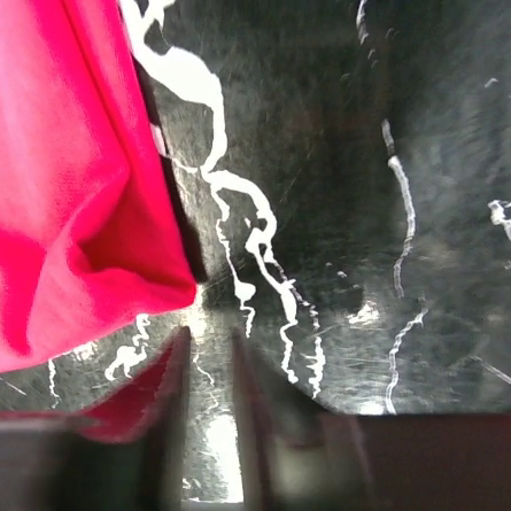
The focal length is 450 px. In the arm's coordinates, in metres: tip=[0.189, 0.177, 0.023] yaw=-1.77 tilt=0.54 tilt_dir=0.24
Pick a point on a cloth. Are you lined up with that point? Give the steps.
Cloth: pixel (9, 226)
Going straight down, the gripper lands at: (220, 319)
Error right in the image: about -0.064 m
Error up in the image: about 0.036 m
Image right, in the arm's axes = (cos(yaw), sin(yaw)) = (cos(-1.77), sin(-1.77)) = (-0.198, -0.980)
Image up, in the arm's axes = (-sin(yaw), cos(yaw)) = (0.980, -0.198)
Move = error right * image right + error up * image up = -0.064 * (-0.198, -0.980) + 0.036 * (0.980, -0.198) = (0.048, 0.056) m
New position = tip + move = (0.189, 0.177) + (0.048, 0.056) = (0.237, 0.233) m
Distance to move = sqrt(0.048^2 + 0.056^2) = 0.074 m
Lined up (within 0.02 m)? 0.074 >= 0.02, so no
